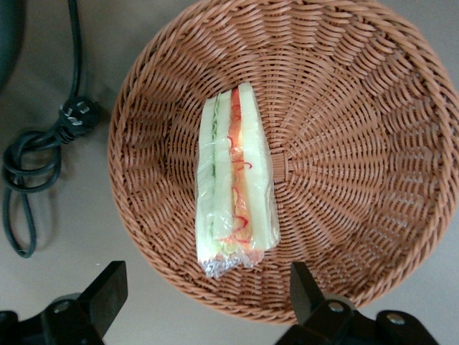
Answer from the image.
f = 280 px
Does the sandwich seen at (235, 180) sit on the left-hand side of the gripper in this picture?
No
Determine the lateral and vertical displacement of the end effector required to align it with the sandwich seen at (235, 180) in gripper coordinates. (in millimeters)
Aligning the claw with the sandwich seen at (235, 180) in the gripper's frame takes 15 mm right and 43 mm up.
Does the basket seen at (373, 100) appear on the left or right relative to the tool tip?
The basket seen at (373, 100) lies to the gripper's right.
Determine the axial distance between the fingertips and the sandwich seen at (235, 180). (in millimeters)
Moving straight along its axis, the tool tip reaches the level of the sandwich seen at (235, 180) after 43 mm.
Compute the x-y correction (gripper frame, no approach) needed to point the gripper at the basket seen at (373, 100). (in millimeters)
The sideways and vertical offset from the gripper's axis to the basket seen at (373, 100) is 142 mm right and 105 mm up.
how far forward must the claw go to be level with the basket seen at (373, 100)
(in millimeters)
The approach-axis offset between the TCP and the basket seen at (373, 100) is 106 mm.
